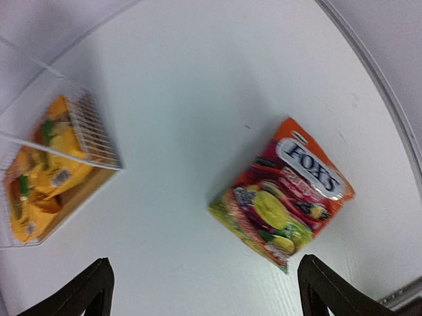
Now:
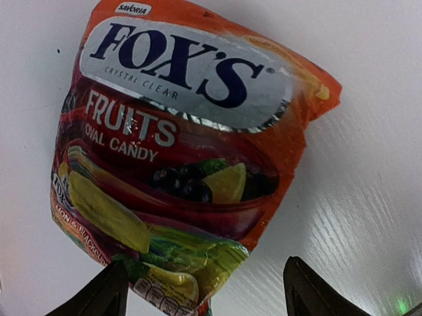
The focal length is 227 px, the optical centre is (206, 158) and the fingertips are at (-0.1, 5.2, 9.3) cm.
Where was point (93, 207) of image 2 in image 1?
[268, 207]
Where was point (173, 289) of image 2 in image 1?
[283, 247]
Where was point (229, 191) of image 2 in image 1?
[315, 214]
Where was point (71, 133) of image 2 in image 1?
[264, 176]
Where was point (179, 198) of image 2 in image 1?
[302, 212]
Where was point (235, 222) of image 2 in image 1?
[314, 225]
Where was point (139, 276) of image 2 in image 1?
[268, 240]
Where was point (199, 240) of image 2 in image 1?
[303, 228]
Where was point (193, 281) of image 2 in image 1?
[293, 245]
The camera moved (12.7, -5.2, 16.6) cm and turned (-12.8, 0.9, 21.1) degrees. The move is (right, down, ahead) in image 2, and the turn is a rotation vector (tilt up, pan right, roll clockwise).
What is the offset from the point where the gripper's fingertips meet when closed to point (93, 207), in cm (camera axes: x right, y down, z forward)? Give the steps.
In image 1: (268, 207)
Lens distortion: too large to triangulate
Depth by eye ≈ 9.6 cm
Right of the camera ≈ -5.3 cm
Down from the camera ≈ 2.3 cm
Offset = (right, down, depth) − fingertips = (-5.3, 2.3, 9.6) − (-0.1, 5.2, 9.3) = (-5.2, -2.9, 0.3) cm
Between the fingers? no
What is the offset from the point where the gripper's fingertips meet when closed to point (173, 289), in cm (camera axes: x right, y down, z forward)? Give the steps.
In image 1: (283, 247)
Lens distortion: significant, but it mostly cancels in the depth
Corrected for the turn = (283, 247) rotated by (12.8, -0.9, -21.1) degrees = (292, 163)
Parallax in y = 163 − 289 = -126 px
Pixels from centre = 163 − 158 = 5 px
Depth = (focal length × move down − pixels from centre × move ahead) / parallax = (227 × (-5.2) − 5 × 16.6) / (-126) = (-1180.4 − 83) / (-126) = -1263.4 / (-126) = 10.0 cm
Right of the camera ≈ -1.7 cm
Down from the camera ≈ 6.6 cm
Offset = (right, down, depth) − fingertips = (-1.7, 6.6, 10.0) − (-0.1, 5.2, 9.3) = (-1.6, 1.4, 0.7) cm
Between the fingers? maybe
